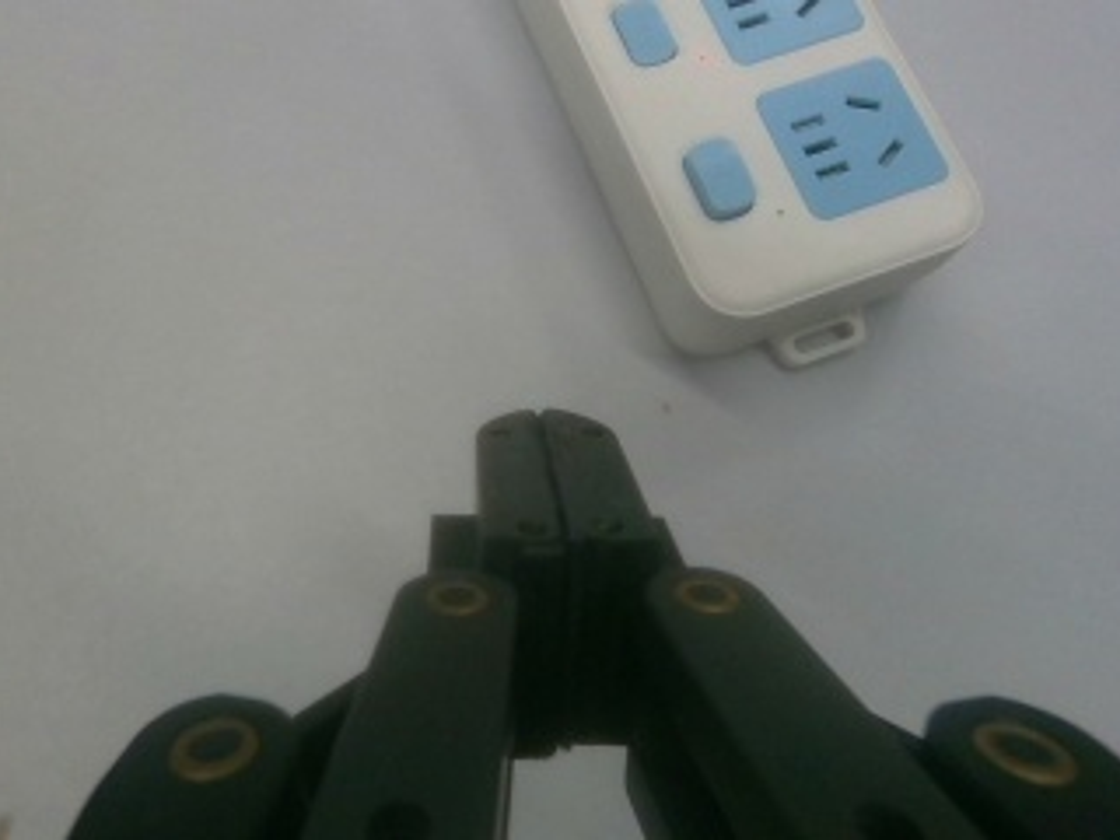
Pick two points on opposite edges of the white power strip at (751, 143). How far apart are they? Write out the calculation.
Actual size ~ 7.4 cm
Endpoints: (611, 207), (911, 71)
Size in pixels = sqrt((911 - 611)**2 + (207 - 71)**2) = 329 px
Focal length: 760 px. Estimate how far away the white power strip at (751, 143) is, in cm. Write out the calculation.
Distance from the camera = focal length * actual size / size in pixels = 760 * 7.4 / 329 = 17.1 cm
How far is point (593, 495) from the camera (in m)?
0.089
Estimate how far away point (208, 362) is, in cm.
19.1
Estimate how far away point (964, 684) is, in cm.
17.1
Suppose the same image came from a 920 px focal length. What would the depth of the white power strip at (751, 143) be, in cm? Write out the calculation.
Distance from the camera = focal length * actual size / size in pixels = 920 * 7.4 / 329 = 20.7 cm
